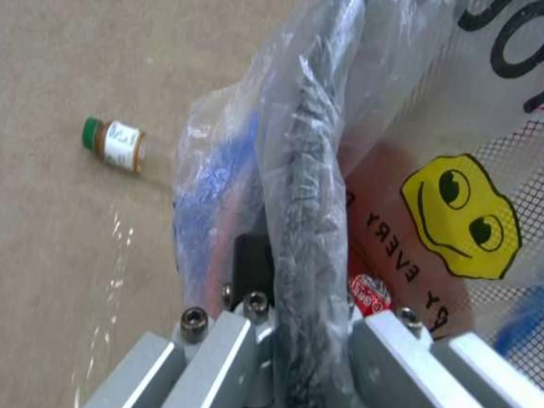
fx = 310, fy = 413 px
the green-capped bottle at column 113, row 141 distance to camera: 47.8 cm
